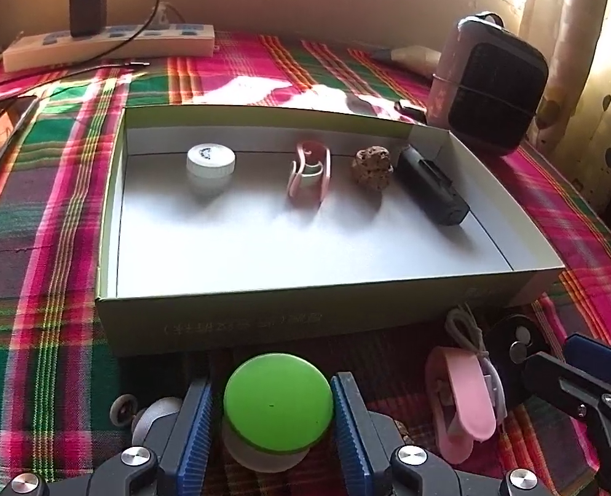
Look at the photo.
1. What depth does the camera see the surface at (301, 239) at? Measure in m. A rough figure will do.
approximately 0.20m
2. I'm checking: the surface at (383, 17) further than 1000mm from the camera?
no
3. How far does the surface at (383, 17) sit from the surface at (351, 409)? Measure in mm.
approximately 632mm
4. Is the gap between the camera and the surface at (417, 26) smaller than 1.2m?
yes
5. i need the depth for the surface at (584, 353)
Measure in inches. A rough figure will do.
approximately 6in
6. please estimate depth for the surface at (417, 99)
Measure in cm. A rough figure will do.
approximately 44cm
